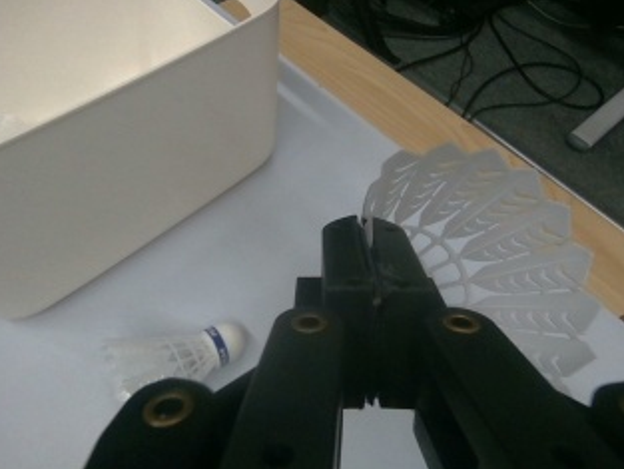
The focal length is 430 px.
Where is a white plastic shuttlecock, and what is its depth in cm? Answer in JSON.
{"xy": [148, 360], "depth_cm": 23.3}
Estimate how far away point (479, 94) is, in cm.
139.2
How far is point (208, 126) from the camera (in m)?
0.270
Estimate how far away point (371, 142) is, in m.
0.392
